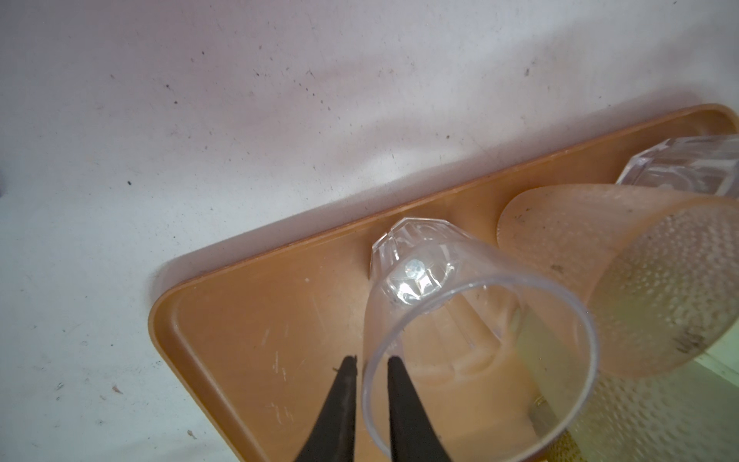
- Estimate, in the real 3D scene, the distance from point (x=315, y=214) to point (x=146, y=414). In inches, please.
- ~7.8 inches
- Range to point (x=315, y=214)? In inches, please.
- ~6.2 inches
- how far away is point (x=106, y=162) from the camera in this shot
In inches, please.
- ~5.3 inches
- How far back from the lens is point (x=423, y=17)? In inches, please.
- ~5.0 inches
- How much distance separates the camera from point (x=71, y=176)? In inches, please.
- ~5.3 inches
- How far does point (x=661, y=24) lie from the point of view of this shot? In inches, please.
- ~5.5 inches
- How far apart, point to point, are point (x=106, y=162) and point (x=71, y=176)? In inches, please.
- ~0.8 inches
